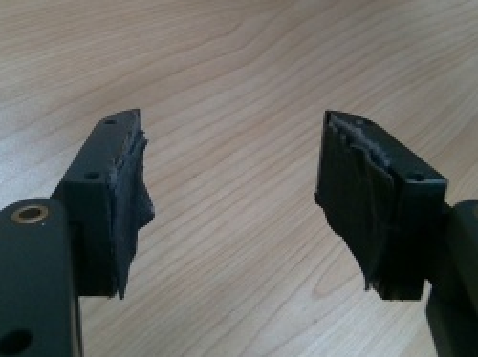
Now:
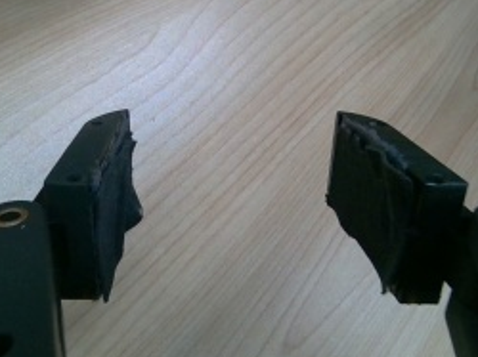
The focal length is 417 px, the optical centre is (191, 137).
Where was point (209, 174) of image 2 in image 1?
[269, 142]
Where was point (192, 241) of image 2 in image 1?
[250, 190]
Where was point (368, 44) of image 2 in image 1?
[404, 72]
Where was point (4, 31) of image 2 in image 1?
out of view
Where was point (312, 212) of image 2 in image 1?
hidden
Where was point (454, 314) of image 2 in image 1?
on the gripper
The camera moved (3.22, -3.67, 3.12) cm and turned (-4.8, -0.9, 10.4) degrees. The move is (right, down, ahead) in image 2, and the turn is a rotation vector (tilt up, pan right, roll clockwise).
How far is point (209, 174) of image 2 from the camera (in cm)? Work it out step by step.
In image 1: (269, 142)
Lens distortion: small
Corrected for the turn = (269, 142) rotated by (4.8, 0.9, -10.4) degrees = (273, 92)
Parallax in y = 92 - 174 = -82 px
Pixels from centre = 92 - 137 = -45 px
Depth = (focal length * move down - pixels from centre * move ahead) / parallax = (417 * (-3.67) - (-45) * 3.12) / (-82) = (-1530.39 - (-140.4)) / (-82) = -1389.99 / (-82) = 17.0 cm
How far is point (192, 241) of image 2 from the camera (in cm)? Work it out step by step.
In image 1: (250, 190)
Lens distortion: small
Corrected for the turn = (250, 190) rotated by (4.8, 0.9, -10.4) degrees = (262, 143)
Parallax in y = 143 - 241 = -98 px
Pixels from centre = 143 - 137 = 6 px
Depth = (focal length * move down - pixels from centre * move ahead) / parallax = (417 * (-3.67) - 6 * 3.12) / (-98) = (-1530.39 - 18.72) / (-98) = -1549.11 / (-98) = 15.8 cm
